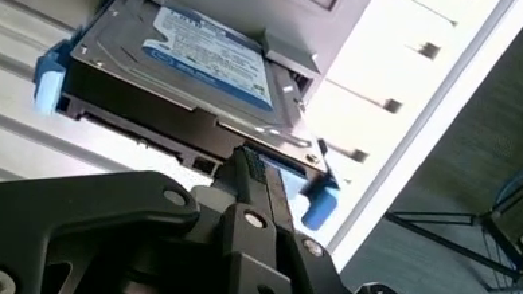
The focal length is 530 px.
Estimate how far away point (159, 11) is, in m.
0.265
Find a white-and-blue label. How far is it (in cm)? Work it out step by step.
Location: (199, 47)
Endpoints: (154, 26), (266, 79)
Apparent size = sqrt((266 - 154)^2 + (79 - 26)^2) = 124 px
True size ≈ 5.7 cm
Depth = focal length * true size / apparent size = 530 * 5.7 / 124 = 24.4 cm
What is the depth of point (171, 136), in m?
0.192
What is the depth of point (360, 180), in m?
0.375
